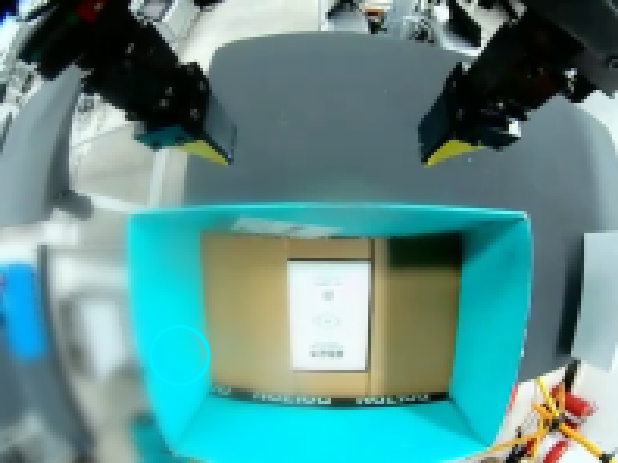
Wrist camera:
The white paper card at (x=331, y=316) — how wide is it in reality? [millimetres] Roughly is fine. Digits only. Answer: 112
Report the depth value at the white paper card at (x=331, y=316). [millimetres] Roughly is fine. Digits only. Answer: 344
